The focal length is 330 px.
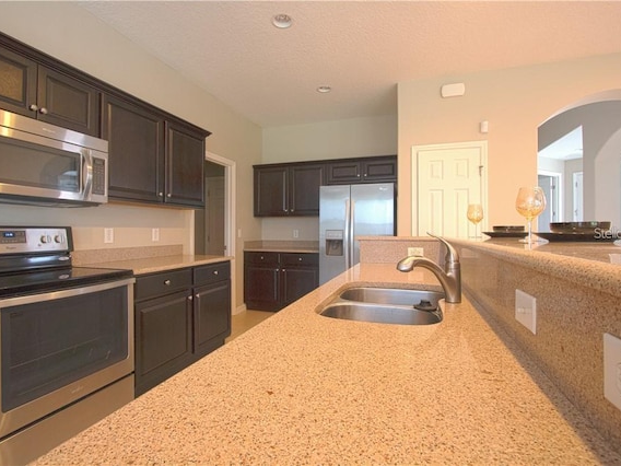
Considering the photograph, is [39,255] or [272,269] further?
[272,269]

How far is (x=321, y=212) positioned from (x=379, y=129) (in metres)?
1.57

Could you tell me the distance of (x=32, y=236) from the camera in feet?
5.83

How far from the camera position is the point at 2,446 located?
1.25 meters

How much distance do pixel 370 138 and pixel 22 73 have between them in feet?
12.9

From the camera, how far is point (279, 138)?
5133 millimetres

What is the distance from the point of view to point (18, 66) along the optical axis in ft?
5.20

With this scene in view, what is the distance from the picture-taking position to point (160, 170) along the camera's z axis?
8.16 ft

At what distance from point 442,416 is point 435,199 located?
3323mm

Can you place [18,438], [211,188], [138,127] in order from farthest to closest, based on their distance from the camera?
[211,188] > [138,127] > [18,438]

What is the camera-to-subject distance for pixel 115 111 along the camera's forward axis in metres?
2.11

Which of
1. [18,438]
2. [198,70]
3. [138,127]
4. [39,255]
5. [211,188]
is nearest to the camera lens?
[18,438]

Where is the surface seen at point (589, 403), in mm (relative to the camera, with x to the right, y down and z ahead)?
(371, 226, 439)

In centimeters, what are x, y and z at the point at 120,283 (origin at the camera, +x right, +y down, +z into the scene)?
(-106, 28, 180)

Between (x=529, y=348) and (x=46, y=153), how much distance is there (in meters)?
2.18

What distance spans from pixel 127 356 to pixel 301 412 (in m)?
1.77

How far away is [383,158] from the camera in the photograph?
4220 millimetres

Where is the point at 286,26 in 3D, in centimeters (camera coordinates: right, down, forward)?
(-19, -164, 259)

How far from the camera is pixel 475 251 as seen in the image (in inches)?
45.9

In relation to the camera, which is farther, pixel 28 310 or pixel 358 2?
pixel 358 2

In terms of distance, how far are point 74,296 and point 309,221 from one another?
3.56 metres

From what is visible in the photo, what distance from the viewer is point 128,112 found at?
221 centimetres

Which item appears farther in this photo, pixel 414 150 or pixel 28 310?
pixel 414 150
